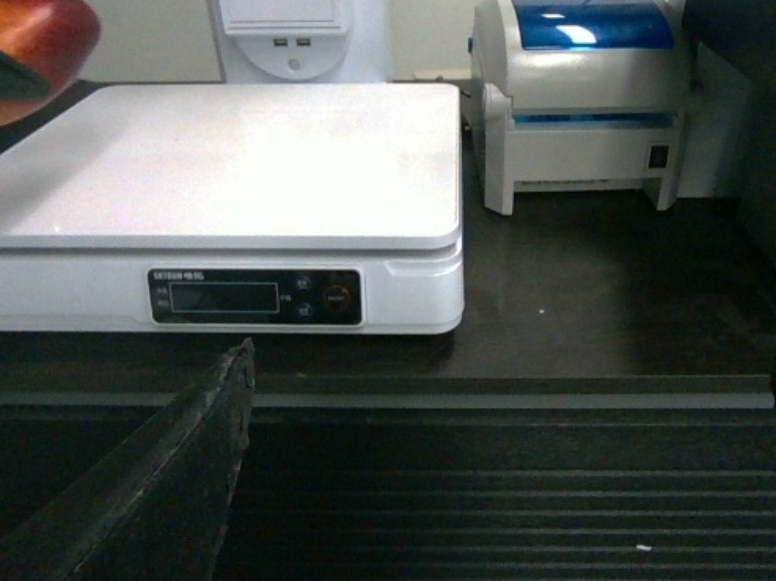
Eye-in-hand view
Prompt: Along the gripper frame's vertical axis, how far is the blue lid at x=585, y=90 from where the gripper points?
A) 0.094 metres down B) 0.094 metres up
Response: A

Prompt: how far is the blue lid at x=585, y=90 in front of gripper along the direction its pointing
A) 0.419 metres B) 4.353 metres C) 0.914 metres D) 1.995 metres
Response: A

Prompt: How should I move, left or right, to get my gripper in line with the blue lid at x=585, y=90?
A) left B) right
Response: B

